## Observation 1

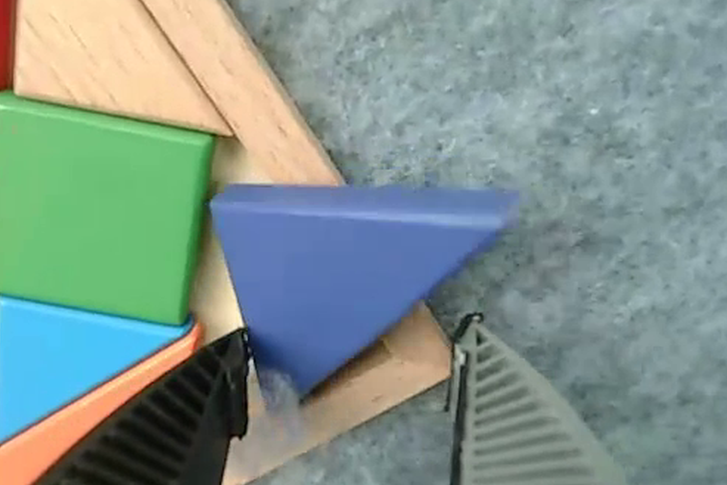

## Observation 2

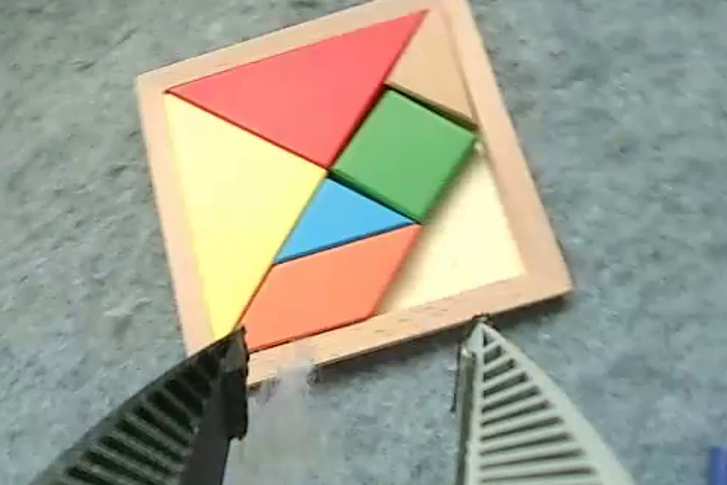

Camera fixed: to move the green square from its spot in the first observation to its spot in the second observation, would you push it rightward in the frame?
yes
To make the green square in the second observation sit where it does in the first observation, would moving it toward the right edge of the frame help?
no
